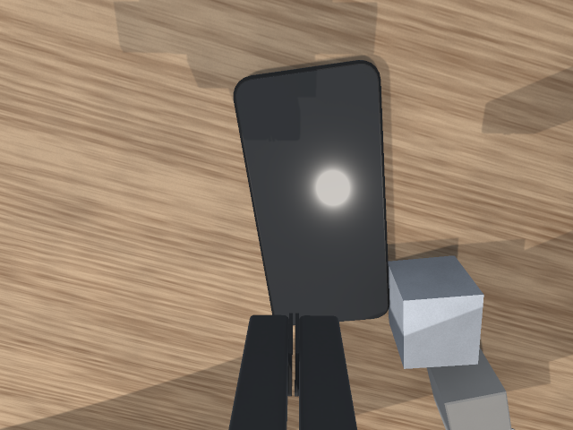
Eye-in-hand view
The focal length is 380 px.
Prompt: Depth estimate for the block at 434,313, please.
1) 15 inches
2) 8 inches
Response: 2

Prompt: Which would the camera see as farther away: the phone at 318,187 or the spot at pixel 508,339?
1) the spot at pixel 508,339
2) the phone at 318,187
Response: 1

Prompt: What's the z-distance of the spot at pixel 336,66 from the camera?
1) 16 inches
2) 4 inches
3) 7 inches
Response: 3

Prompt: Depth to the spot at pixel 551,178, please.
1) 17 inches
2) 8 inches
3) 4 inches
Response: 2

Prompt: How far would I have to move to get from the spot at pixel 514,238 to the phone at 318,187 in a straight line?
1) 15 inches
2) 5 inches
3) 3 inches
4) 9 inches
Response: 2

Prompt: Estimate the distance from the camera to the spot at pixel 239,159.
1) 16 inches
2) 5 inches
3) 9 inches
Response: 3

Prompt: Judging by depth only, is the spot at pixel 514,238 nearer to the viewer than the spot at pixel 438,55?
1) Yes
2) No
Response: 2

